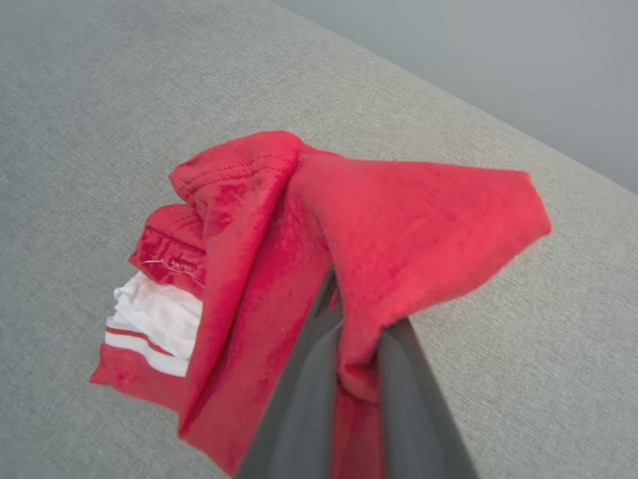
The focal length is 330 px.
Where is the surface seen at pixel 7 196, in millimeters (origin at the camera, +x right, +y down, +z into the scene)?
(-240, -33, 260)

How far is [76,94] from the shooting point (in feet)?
0.982

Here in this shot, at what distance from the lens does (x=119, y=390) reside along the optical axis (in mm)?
201

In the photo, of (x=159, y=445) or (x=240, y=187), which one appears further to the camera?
(x=159, y=445)

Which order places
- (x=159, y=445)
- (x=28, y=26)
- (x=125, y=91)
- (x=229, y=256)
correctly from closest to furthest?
(x=229, y=256) < (x=159, y=445) < (x=125, y=91) < (x=28, y=26)

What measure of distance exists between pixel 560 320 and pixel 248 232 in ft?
0.782

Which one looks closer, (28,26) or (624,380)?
(624,380)

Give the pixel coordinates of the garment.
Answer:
(292, 252)

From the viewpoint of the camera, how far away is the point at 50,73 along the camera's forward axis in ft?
1.020

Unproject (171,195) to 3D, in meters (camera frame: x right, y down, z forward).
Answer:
(-0.113, -0.033, 0.257)

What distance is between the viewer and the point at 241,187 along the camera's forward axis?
15.3 cm

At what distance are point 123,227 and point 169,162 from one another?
62 millimetres

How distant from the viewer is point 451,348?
0.714 ft

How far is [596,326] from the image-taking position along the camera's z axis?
23.0cm

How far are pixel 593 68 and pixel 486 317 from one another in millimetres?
388

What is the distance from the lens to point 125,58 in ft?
1.049

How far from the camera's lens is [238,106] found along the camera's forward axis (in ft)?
0.980

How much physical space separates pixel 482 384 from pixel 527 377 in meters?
0.034
